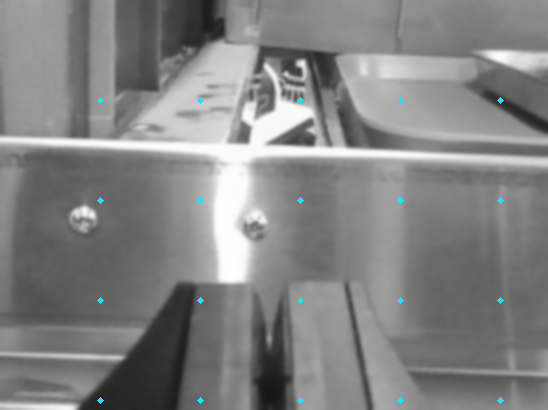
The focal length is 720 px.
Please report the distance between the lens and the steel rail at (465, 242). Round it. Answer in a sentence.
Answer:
That's 24 centimetres.
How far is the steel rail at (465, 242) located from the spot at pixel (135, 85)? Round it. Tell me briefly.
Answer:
About 14 centimetres apart.
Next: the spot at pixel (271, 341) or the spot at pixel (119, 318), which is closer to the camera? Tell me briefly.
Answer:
Should be the spot at pixel (271, 341).
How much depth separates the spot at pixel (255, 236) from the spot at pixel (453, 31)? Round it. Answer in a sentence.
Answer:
Depth difference is 25 centimetres.
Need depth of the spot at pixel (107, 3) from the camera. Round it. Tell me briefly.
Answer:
About 25 centimetres.
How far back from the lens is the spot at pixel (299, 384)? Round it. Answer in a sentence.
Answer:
I'd estimate 9 centimetres.
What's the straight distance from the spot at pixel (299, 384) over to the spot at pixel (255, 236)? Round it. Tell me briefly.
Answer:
About 15 centimetres, straight-line.
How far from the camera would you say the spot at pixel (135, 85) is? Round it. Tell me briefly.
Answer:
Roughly 28 centimetres from the viewpoint.
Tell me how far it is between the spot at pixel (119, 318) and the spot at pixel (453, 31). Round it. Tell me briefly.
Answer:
Best guess: 34 centimetres.
